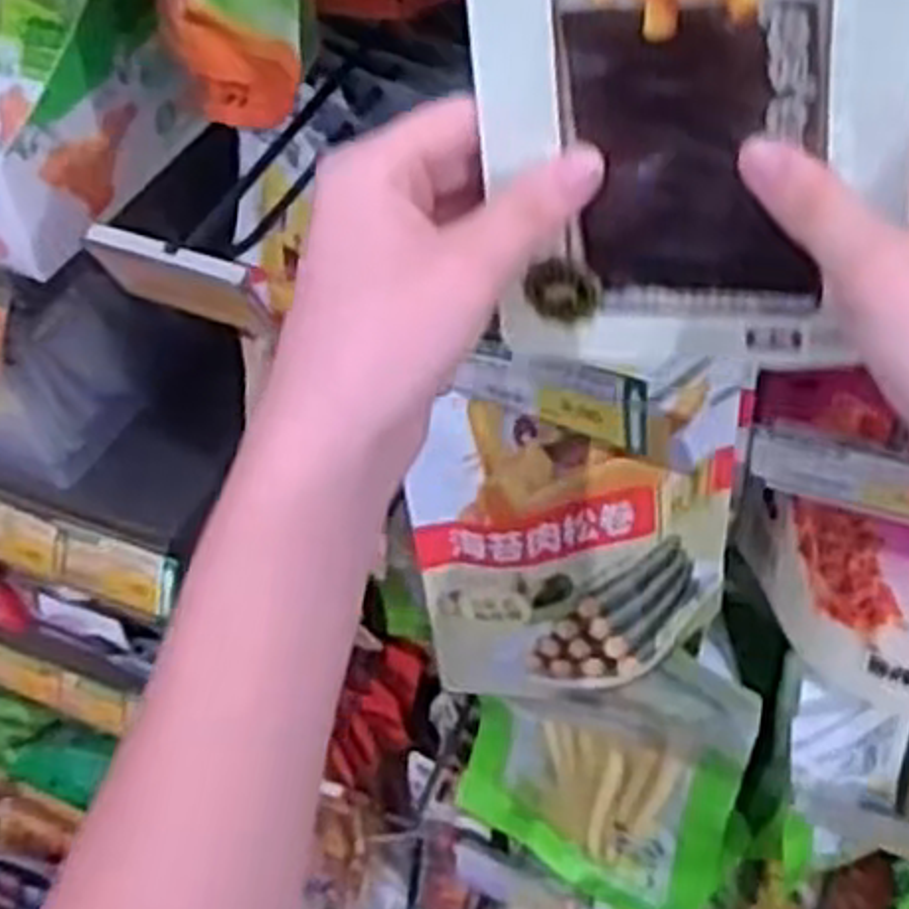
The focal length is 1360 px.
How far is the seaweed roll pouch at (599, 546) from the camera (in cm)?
63.9
